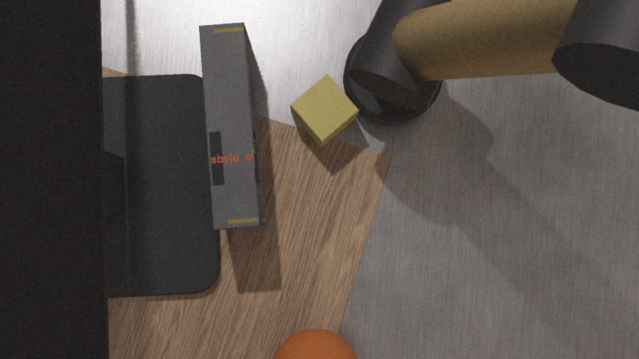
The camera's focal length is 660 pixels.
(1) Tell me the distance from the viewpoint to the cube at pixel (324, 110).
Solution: 62.0 centimetres.
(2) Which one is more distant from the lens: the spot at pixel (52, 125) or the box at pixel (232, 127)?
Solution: The box at pixel (232, 127).
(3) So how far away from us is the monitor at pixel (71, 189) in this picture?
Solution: 47.5 centimetres.
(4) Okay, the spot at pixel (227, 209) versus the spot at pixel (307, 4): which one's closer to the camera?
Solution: The spot at pixel (227, 209).
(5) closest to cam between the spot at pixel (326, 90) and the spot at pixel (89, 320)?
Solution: The spot at pixel (89, 320).
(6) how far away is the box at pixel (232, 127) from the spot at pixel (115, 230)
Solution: 17.0 centimetres.
